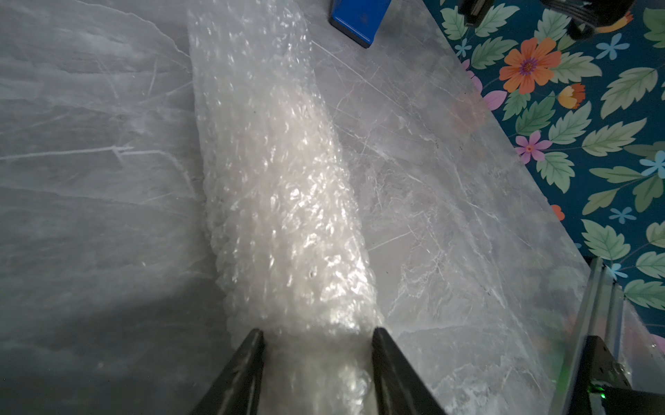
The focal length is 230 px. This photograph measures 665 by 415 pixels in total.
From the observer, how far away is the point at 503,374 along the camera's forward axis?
207 mm

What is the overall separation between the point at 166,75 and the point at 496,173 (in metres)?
0.42

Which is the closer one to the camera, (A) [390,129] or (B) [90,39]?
(B) [90,39]

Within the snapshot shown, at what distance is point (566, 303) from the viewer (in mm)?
314

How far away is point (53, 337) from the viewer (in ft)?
0.31

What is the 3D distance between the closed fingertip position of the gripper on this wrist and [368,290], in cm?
2.7

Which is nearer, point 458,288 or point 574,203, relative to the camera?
point 458,288

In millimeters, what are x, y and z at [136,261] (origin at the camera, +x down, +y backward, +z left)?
(24, -114, 91)

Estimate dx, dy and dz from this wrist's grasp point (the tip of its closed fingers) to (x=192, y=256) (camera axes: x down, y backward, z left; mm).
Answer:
(-26, -30, 70)

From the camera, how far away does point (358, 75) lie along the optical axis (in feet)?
0.86

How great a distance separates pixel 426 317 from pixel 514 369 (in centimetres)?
11.6

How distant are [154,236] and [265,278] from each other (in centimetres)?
7.0

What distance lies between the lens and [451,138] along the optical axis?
0.32m

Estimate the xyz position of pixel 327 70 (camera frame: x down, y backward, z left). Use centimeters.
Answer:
(-13.3, -23.8, -0.5)

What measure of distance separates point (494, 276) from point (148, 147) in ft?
1.08

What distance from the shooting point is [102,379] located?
3.77 inches

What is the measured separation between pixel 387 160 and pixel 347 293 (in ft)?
0.56

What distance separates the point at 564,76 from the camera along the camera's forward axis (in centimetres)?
41.8

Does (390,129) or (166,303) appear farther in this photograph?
(390,129)

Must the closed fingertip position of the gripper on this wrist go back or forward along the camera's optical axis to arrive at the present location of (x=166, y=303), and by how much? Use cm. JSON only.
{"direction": "forward", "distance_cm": 1.8}

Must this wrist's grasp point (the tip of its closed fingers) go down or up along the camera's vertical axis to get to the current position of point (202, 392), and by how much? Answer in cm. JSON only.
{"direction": "down", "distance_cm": 3.0}

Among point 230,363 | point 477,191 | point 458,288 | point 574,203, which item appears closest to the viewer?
point 230,363

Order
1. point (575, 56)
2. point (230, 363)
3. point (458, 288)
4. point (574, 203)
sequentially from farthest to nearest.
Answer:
point (574, 203) > point (575, 56) > point (458, 288) > point (230, 363)

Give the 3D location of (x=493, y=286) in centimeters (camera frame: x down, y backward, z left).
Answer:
(7.8, -24.6, -18.2)

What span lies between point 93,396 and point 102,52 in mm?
172

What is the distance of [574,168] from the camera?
0.43 m

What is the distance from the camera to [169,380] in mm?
105
